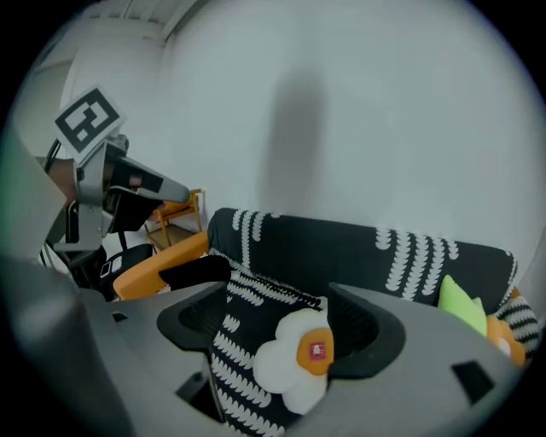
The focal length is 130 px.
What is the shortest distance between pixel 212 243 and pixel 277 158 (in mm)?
546

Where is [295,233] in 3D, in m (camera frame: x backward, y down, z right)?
(-0.455, 0.048, 0.064)

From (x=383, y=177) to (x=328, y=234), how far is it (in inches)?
9.64

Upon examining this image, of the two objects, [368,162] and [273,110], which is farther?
[273,110]

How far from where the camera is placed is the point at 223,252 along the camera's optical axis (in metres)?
0.65

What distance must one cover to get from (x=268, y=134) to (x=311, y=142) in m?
0.18

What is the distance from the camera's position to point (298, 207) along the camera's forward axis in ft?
1.58

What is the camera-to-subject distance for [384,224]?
34.4cm

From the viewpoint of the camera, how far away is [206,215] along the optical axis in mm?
799

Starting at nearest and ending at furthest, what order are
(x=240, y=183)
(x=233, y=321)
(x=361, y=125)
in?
(x=361, y=125)
(x=233, y=321)
(x=240, y=183)

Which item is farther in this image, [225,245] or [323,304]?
[225,245]

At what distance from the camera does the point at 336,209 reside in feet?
1.36

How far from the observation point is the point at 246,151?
521 millimetres

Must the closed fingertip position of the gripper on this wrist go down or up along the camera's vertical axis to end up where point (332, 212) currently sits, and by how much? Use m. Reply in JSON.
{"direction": "up", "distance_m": 0.080}

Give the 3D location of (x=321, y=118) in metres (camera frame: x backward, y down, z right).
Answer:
(-0.336, -0.323, 0.138)

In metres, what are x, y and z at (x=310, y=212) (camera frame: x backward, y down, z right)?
(-0.462, -0.028, 0.118)

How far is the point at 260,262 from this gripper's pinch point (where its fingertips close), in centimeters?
45.8

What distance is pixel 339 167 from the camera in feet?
1.21

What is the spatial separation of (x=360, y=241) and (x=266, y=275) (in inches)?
15.42

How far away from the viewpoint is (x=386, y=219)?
0.34m

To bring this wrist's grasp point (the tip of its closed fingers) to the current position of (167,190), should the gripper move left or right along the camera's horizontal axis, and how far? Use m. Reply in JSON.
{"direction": "left", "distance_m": 0.137}

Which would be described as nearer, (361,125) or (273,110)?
(361,125)

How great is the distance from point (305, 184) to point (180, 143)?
993mm

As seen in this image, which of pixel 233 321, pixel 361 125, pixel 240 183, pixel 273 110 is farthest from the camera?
pixel 240 183

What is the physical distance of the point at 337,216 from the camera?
418 millimetres

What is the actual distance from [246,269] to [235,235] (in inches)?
6.79

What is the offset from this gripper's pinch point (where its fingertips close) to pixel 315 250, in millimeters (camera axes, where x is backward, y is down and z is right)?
(-311, 50, 133)
